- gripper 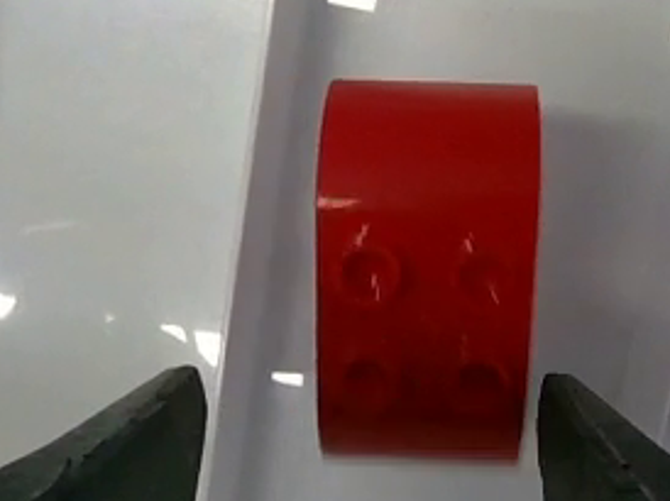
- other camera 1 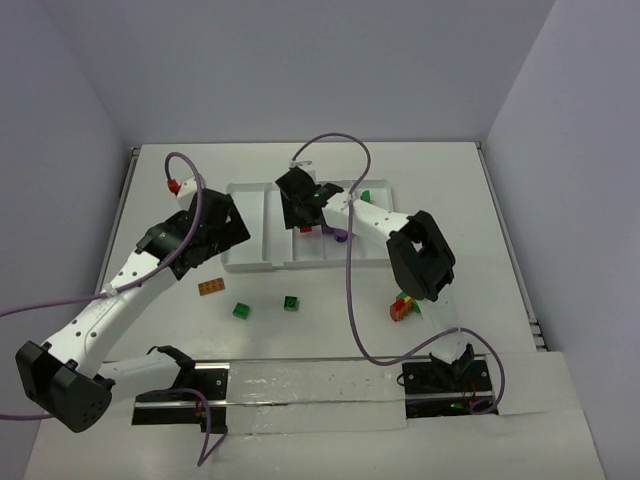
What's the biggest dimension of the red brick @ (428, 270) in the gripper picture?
Judging from the image, the red brick @ (428, 270) in the gripper picture is about 5.9 cm long.

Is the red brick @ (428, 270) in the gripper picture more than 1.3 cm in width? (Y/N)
Y

